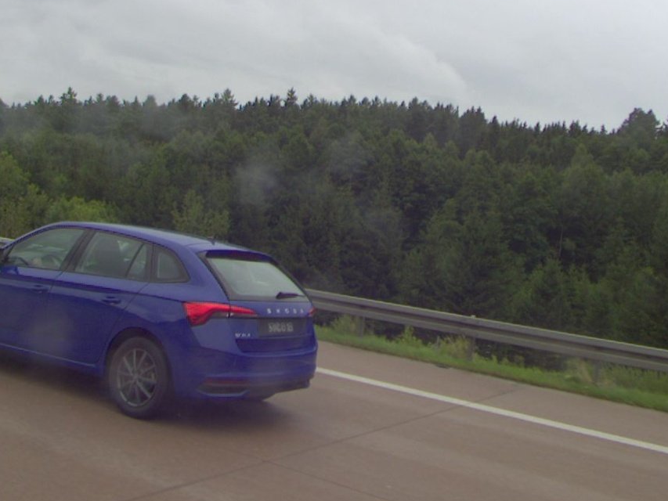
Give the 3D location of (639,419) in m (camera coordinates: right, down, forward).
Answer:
(3.66, 1.96, 9.40)

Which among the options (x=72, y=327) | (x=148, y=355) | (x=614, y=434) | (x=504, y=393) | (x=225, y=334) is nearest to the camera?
(x=225, y=334)

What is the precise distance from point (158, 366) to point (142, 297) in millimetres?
545

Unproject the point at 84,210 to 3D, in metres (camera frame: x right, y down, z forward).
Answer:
(-18.98, -2.96, 58.03)

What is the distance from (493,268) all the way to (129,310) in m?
56.0

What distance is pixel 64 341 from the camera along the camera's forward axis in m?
6.47

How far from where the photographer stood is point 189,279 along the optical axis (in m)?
6.04

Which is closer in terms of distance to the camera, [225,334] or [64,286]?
[225,334]

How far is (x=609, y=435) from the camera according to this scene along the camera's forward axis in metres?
8.15

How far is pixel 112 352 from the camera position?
245 inches

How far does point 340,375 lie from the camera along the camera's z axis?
17.2 ft

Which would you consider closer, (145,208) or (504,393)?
(504,393)

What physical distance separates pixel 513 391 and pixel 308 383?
5603 mm

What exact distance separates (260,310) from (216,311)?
1.19 feet

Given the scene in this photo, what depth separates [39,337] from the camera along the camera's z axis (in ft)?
21.9

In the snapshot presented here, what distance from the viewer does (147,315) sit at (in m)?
6.04

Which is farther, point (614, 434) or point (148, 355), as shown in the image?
point (614, 434)

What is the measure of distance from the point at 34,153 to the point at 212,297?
79.1m

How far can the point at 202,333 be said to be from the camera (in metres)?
5.76

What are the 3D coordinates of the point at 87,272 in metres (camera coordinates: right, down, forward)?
(-2.02, 0.17, 6.27)

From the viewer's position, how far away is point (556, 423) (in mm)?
8434

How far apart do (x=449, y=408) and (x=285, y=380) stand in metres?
3.50

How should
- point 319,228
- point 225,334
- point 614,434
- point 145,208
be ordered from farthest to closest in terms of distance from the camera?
point 145,208
point 319,228
point 614,434
point 225,334
